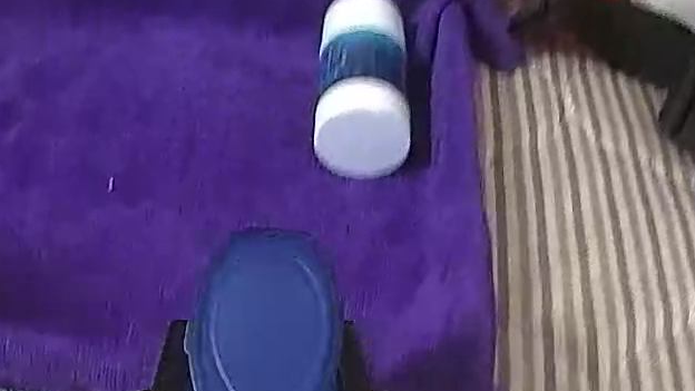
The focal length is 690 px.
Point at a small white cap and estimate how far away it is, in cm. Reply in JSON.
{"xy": [362, 116], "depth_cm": 23.9}
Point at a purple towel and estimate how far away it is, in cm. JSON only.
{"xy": [109, 120], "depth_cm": 29.4}
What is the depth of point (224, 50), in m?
0.320
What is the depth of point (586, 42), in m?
0.303
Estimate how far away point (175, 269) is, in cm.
23.9
